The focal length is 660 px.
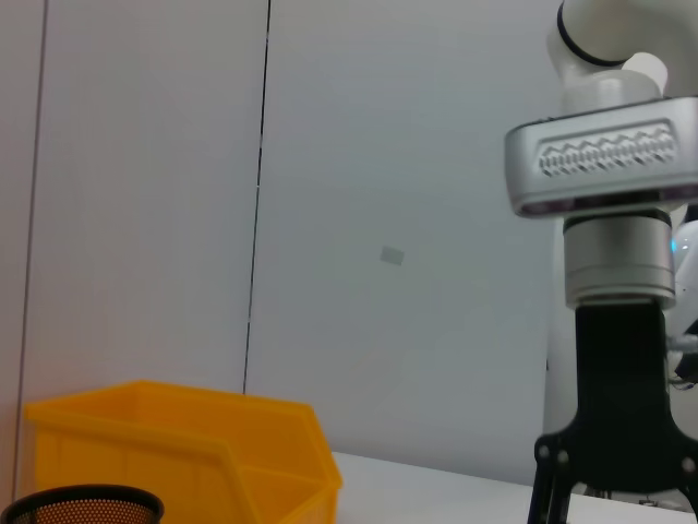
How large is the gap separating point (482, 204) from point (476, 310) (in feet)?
0.447

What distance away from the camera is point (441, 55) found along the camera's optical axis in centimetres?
86.7

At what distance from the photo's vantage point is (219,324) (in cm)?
85.3

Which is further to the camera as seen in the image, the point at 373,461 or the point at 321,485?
the point at 373,461

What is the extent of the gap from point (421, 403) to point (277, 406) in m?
0.330

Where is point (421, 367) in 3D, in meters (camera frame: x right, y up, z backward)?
(0.104, -0.134, -0.868)

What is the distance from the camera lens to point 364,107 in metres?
0.892

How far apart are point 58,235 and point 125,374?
17.0 centimetres

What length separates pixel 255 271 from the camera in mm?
928

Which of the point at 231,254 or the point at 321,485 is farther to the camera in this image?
the point at 231,254

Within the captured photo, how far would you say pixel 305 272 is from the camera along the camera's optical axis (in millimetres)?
911

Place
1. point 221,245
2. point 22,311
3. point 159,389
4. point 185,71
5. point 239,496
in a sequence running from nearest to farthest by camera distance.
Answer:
point 239,496, point 22,311, point 159,389, point 185,71, point 221,245

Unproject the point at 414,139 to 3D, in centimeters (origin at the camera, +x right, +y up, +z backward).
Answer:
(9.6, 16.6, -87.5)

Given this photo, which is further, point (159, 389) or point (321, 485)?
point (159, 389)

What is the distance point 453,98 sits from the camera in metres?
0.863

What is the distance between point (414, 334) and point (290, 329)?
17.3 cm

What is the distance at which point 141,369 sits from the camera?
0.698 m

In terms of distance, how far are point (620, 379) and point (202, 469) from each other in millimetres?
283

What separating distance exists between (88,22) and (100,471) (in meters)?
0.383

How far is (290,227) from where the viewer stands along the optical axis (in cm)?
91.6

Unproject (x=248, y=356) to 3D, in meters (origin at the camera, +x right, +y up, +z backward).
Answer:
(-0.131, -0.128, -0.931)

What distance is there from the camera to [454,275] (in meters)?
0.860

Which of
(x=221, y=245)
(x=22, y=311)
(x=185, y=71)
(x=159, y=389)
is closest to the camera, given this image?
(x=22, y=311)
